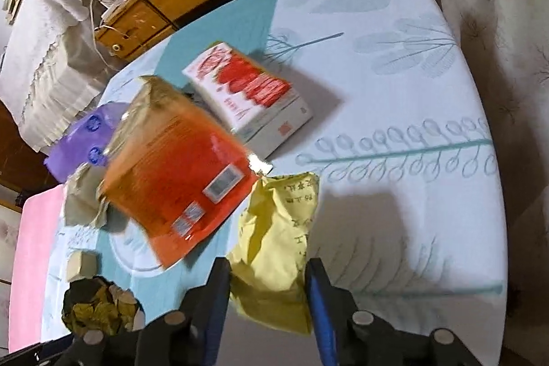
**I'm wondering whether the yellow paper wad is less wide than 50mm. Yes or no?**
yes

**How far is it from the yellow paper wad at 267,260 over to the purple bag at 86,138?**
342mm

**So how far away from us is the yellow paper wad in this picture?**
108mm

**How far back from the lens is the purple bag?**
318mm

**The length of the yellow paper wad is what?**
67mm

